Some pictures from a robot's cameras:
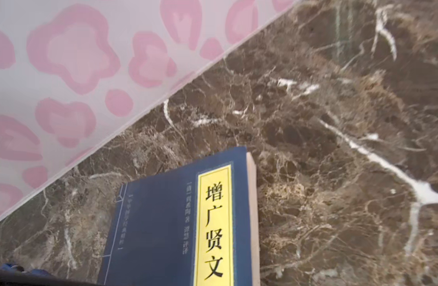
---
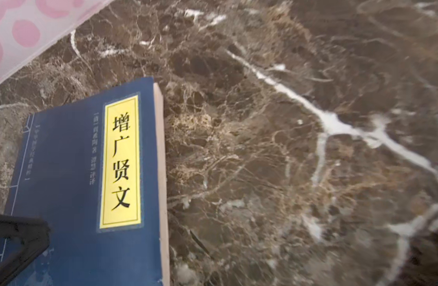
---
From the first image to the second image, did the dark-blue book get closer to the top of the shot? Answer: yes
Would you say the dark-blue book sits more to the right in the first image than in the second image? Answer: yes
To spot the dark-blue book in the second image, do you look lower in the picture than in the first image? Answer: no
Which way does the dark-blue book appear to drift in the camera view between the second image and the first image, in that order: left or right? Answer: right
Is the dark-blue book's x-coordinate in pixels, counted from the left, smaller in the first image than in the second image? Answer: no
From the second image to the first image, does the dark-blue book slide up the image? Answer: no
